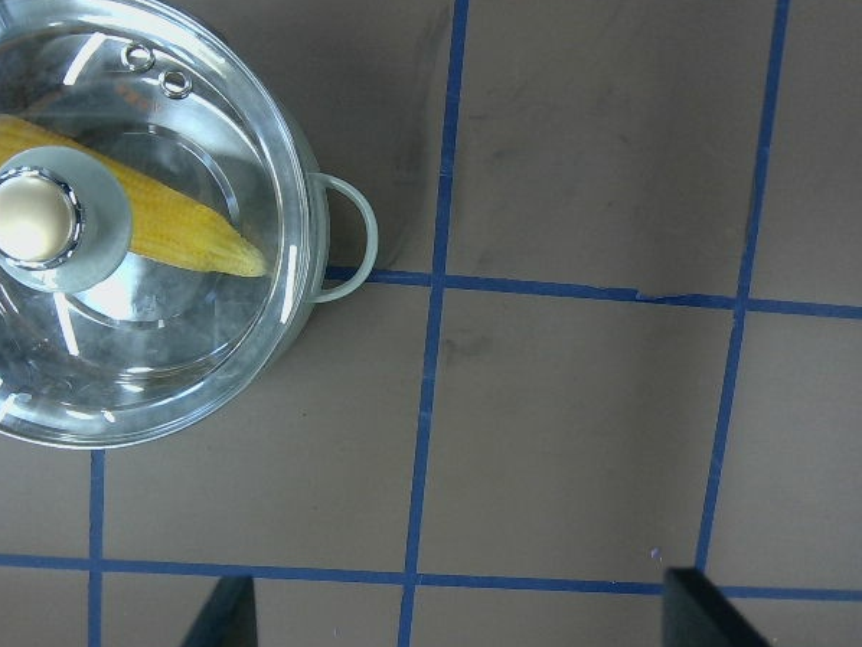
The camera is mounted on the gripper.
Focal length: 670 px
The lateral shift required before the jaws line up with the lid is 204 millimeters to the left.
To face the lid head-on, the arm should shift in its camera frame up.
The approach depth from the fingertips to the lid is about 282 millimeters.
